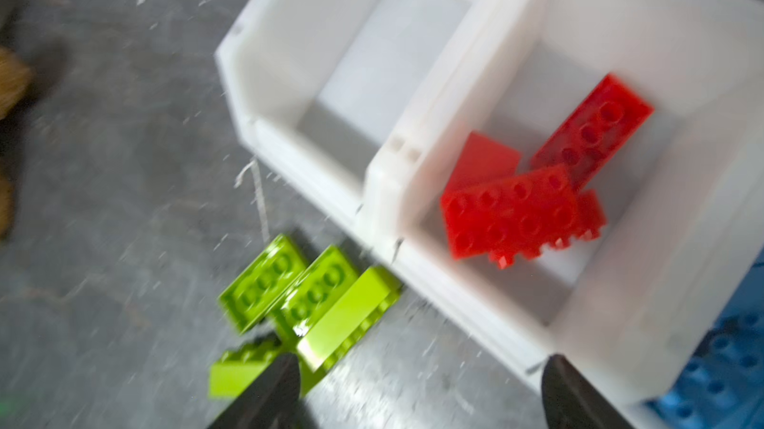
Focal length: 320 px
Operator: Sorting the image centre and the lime green brick located at column 253, row 295 by x descending, which comes first, the centre or the object?
Robot: the centre
Operator: Suppose the image is cut in two down the middle and only the right piece is saved. Is the lime green brick located at column 253, row 295 in the saved piece?
Robot: no
